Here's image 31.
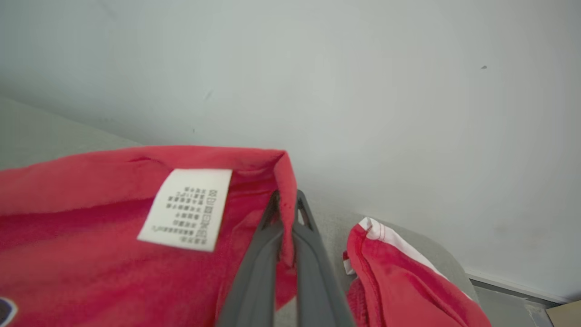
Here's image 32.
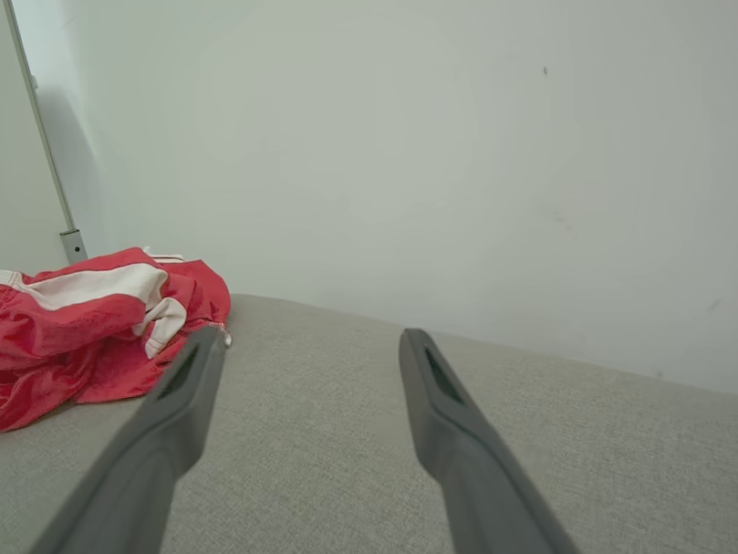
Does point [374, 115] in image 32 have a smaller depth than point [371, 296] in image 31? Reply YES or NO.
NO.

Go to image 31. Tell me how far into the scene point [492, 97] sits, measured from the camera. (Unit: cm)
31.1 cm.

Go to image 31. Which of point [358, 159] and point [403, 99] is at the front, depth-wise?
Point [403, 99].

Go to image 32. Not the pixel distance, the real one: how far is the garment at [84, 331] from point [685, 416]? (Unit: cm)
43.6 cm.

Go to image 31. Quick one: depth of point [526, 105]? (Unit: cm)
30.8 cm.

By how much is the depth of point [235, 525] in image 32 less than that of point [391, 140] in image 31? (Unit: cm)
15.7 cm.

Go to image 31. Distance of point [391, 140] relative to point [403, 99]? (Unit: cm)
7.8 cm.

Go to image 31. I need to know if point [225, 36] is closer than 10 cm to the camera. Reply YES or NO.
NO.

